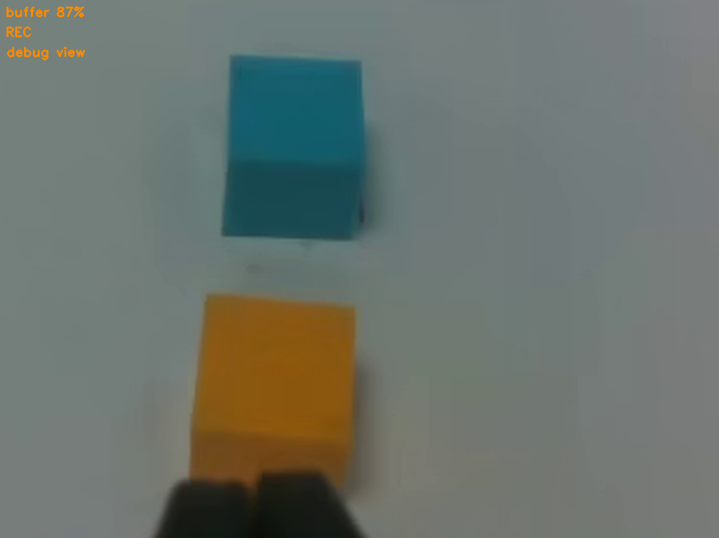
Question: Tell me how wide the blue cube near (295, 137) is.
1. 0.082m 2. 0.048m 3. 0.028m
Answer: 2.

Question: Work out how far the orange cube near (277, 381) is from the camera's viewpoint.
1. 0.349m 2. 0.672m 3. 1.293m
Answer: 1.

